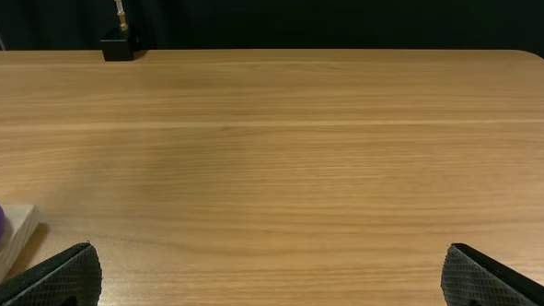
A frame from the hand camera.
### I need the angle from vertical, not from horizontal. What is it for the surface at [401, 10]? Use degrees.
2°

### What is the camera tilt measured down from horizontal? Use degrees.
38°

